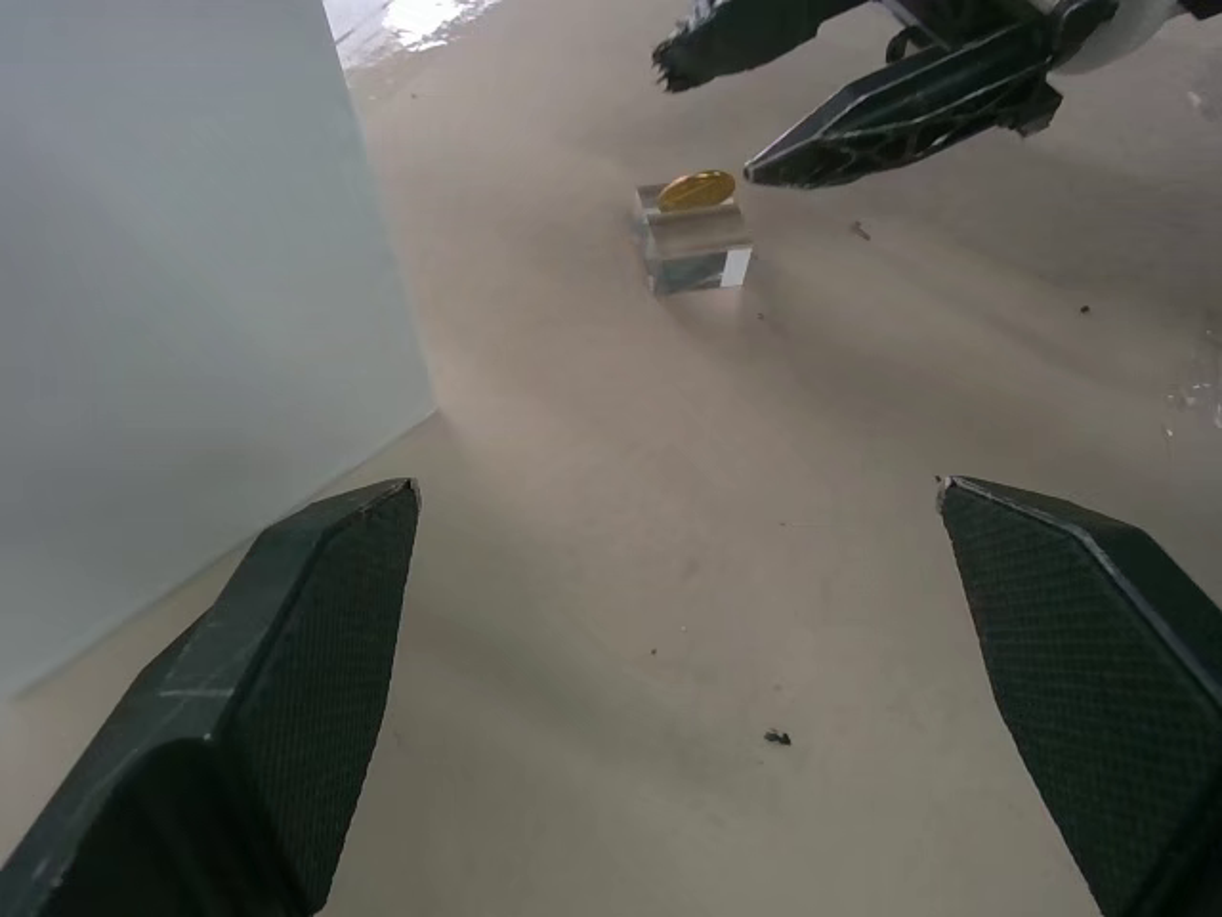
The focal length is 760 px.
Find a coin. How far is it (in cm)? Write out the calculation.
Location: (701, 190)
Opposite edges: (660, 196), (733, 184)
Apparent size = sqrt((733 - 660)^2 + (196 - 184)^2) = 74 px
Physical size ≈ 2.3 cm
Depth = focal length * physical size / apparent size = 760 * 2.3 / 74 = 23.6 cm
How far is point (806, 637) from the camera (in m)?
0.184
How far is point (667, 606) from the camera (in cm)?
18.7
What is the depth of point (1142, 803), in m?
0.064
